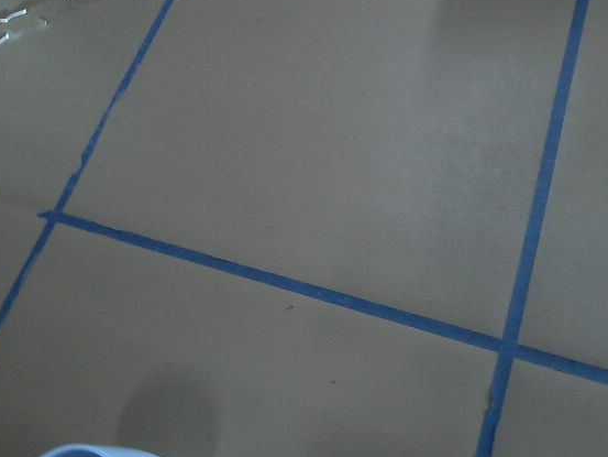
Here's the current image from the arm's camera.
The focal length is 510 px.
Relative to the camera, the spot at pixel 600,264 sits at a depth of 36.3 cm.
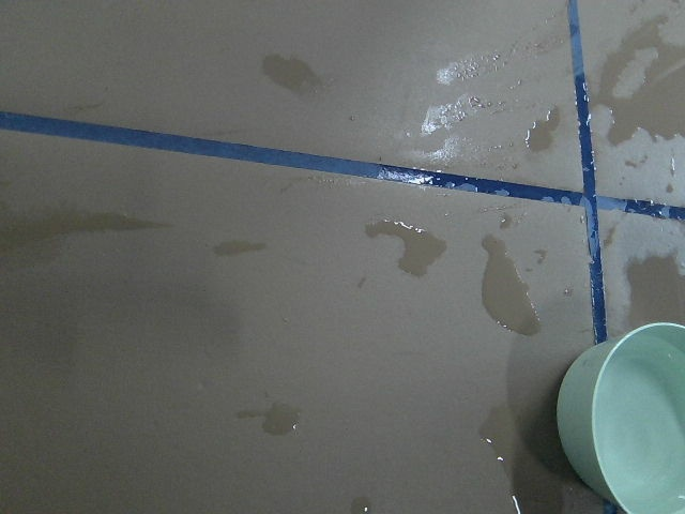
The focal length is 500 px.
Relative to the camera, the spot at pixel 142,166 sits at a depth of 27.5 cm.
